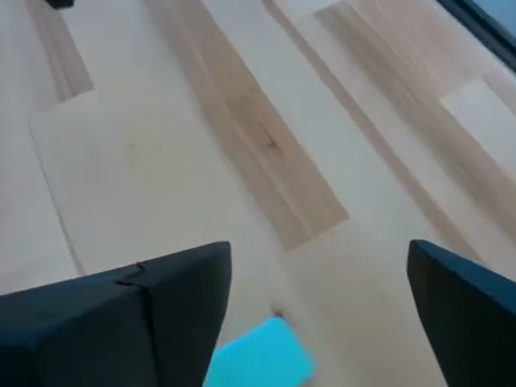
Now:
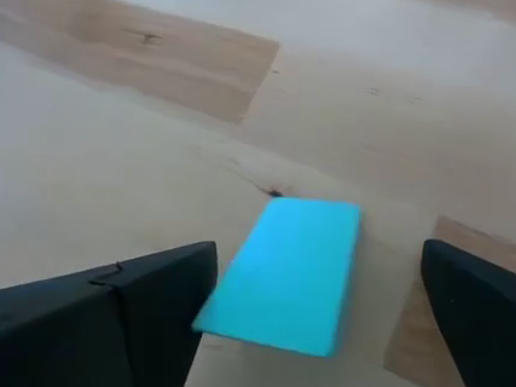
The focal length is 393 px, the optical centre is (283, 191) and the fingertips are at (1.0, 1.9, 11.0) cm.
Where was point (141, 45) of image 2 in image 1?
[265, 147]
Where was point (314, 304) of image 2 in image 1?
out of view
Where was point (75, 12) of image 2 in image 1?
[238, 88]
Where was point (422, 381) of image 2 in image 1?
out of view
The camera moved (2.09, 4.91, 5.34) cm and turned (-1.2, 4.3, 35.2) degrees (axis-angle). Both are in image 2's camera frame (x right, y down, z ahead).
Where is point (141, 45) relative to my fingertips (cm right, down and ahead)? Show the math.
Match in image 1: (265, 147)
Lens distortion: small
Corrected for the turn = (265, 147) rotated by (1.2, -4.3, -35.2) degrees = (212, 166)
Parallax in y = 166 - 45 = 121 px
Pixels from centre = 166 - 191 = -25 px
Depth = (focal length × move down - pixels from centre × move ahead) / parallax = (393 × 4.91 - (-25) × 5.34) / 121 = (1929.63 - (-133.5)) / 121 = 2063.13 / 121 = 17.1 cm
Right of the camera = (x - centre x) × depth / focal length = (141 - 283) × 17.1 / 393 = -6.2 cm
Down from the camera = (y - centre y) × depth / focal length = (45 - 191) × 17.1 / 393 = -6.4 cm
Offset = (right, down, depth) - fingertips = (-6.2, -6.4, 17.1) - (1.0, 1.9, 11.0) = (-7.2, -8.3, 6.1) cm
Would closing now pinch that exact spot? no
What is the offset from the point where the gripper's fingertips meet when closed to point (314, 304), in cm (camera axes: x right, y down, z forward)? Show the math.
Match in image 1: out of view, so can't triangulate
Depth ≈ 9.2 cm
Right of the camera = (x - centre x) × depth / focal length = (314 - 283) × 9.2 / 393 = 0.7 cm
Down from the camera = (y - centre y) × depth / focal length = (304 - 191) × 9.2 / 393 = 2.6 cm
Offset = (right, down, depth) - fingertips = (0.7, 2.6, 9.2) - (1.0, 1.9, 11.0) = (-0.3, 0.7, -1.8) cm
Would closing now pinch that exact spot? yes
